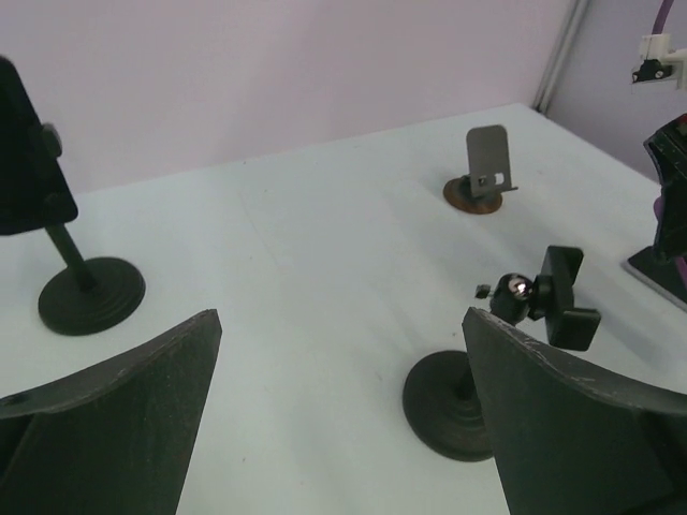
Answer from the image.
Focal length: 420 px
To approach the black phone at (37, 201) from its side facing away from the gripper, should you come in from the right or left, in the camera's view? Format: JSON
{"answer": "left"}
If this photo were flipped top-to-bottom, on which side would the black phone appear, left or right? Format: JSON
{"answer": "left"}
